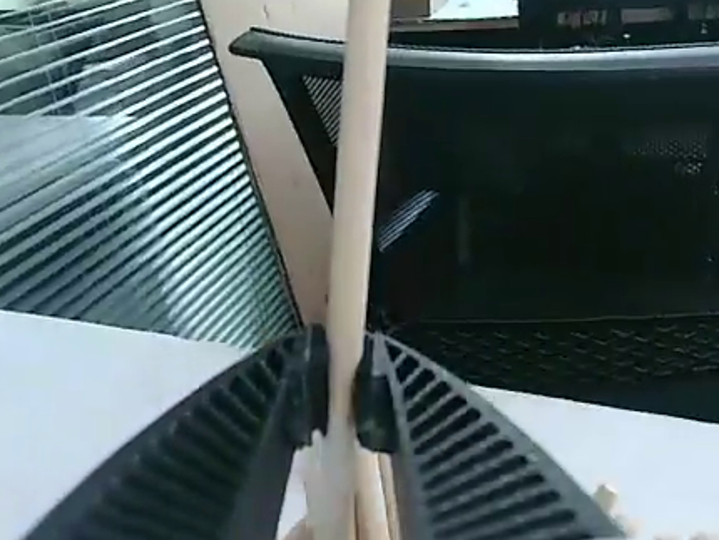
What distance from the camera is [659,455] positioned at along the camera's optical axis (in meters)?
0.431

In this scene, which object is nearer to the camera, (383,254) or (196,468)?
(196,468)

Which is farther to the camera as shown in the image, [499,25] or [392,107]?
[499,25]

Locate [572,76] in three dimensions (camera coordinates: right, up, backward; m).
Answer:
(0.127, 0.116, -0.442)

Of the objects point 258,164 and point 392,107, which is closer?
point 392,107

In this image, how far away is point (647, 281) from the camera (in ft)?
1.983

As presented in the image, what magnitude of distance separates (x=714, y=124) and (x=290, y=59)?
28.5cm

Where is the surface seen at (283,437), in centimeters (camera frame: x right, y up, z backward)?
(-1.1, -2.5, -11.4)

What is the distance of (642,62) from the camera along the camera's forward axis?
423 mm

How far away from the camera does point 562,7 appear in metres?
0.987

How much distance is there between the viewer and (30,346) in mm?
617

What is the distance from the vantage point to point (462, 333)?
0.681 m

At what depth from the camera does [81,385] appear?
56.2cm

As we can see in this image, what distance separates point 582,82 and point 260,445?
1.293ft

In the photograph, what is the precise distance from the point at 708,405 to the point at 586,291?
13.5 cm

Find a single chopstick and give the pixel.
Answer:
(368,76)

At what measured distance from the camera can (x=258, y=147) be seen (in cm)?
104.4
